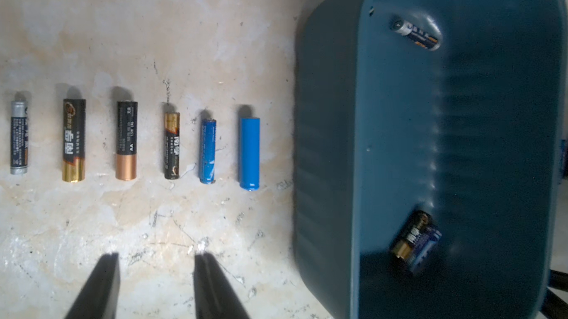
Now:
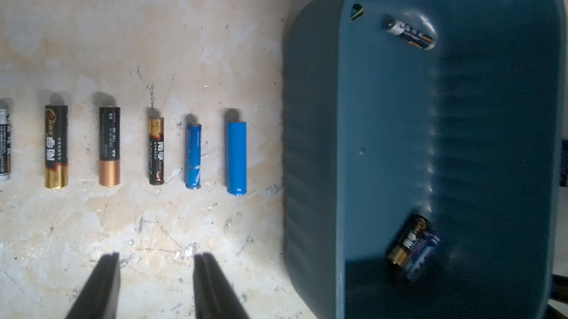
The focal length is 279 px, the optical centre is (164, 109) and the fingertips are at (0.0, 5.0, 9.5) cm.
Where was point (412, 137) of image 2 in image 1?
[416, 135]
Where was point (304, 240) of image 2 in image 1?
[316, 234]
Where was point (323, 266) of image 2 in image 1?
[337, 260]
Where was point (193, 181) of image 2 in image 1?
[207, 176]
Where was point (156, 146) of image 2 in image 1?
[172, 141]
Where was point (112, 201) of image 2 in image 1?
[127, 195]
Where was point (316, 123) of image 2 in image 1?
[332, 120]
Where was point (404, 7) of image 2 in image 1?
[411, 8]
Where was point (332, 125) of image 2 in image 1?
[350, 121]
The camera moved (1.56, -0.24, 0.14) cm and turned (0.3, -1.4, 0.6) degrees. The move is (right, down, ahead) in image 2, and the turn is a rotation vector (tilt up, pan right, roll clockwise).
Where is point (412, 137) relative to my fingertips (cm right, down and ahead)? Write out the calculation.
Same point in image 1: (416, 135)
Lens distortion: small
With the camera's turn undone = (416, 135) rotated by (-0.3, 1.4, -0.6) degrees = (429, 134)
Parallax in x = 429 - 412 = 17 px
Pixels from centre = 429 - 164 = 265 px
Depth = (focal length * move right - pixels from centre * move ahead) / parallax = (279 * 1.56 - 265 * 0.14) / 17 = (435.24 - 37.1) / 17 = 398.14 / 17 = 23.4 cm
Right of the camera ~ 20.9 cm
Down from the camera ~ 2.2 cm
From the fingertips = (right, down, depth) - fingertips = (20.9, 2.2, 23.4) - (0.0, 5.0, 9.5) = (20.9, -2.8, 13.9) cm
Is that point where the fingertips would close? no
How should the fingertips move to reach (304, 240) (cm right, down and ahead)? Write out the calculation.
Same point in image 1: (316, 234)
Lens distortion: small
With the camera's turn undone = (316, 234) rotated by (-0.3, 1.4, -0.6) degrees = (327, 236)
Parallax in x = 327 - 304 = 23 px
Pixels from centre = 327 - 164 = 163 px
Depth = (focal length * move right - pixels from centre * move ahead) / parallax = (279 * 1.56 - 163 * 0.14) / 23 = (435.24 - 22.82) / 23 = 412.42 / 23 = 17.9 cm
Right of the camera ~ 9.0 cm
Down from the camera ~ 7.9 cm
From the fingertips = (right, down, depth) - fingertips = (9.0, 7.9, 17.9) - (0.0, 5.0, 9.5) = (9.0, 2.9, 8.4) cm
Is that point where the fingertips would close? no
